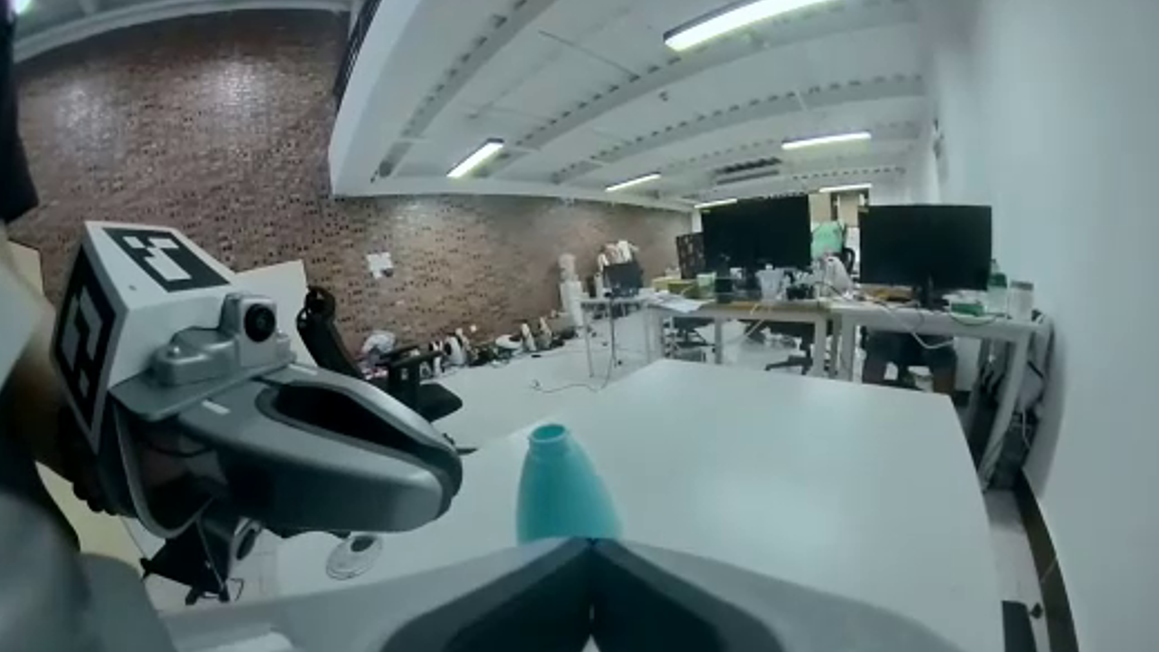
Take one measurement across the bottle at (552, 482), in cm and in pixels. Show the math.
Real size ≈ 5.0 cm
Edges: (518, 484), (601, 480)
Size in the image = sqrt((601 - 518)^2 + (484 - 480)^2) = 83 px
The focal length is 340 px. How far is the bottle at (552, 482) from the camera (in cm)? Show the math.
Distance = focal length * real size / size in the image = 340 * 5.0 / 83 = 20.5 cm
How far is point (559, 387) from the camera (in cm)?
304.7
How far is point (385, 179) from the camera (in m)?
3.680
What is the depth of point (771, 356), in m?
3.096
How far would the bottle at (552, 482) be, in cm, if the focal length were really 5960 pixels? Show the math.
Distance = focal length * real size / size in the image = 5960 * 5.0 / 83 = 359.0 cm
